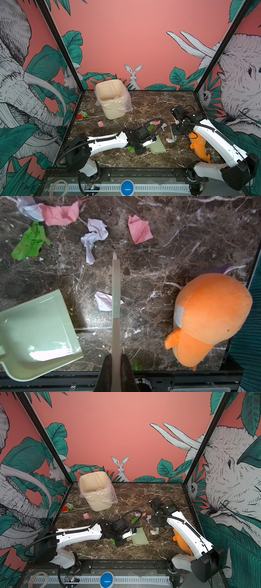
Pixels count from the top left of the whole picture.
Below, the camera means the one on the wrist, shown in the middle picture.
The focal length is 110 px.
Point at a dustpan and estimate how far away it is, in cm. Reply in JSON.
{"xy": [30, 331], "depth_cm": 21.5}
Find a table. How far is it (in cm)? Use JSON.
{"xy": [145, 277], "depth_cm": 24.1}
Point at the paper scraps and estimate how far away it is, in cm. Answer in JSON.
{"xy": [95, 235], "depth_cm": 20.0}
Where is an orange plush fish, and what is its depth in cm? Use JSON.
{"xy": [210, 314], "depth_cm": 16.8}
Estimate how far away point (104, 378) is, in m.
0.07
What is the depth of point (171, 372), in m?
0.30
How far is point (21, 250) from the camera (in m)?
0.20
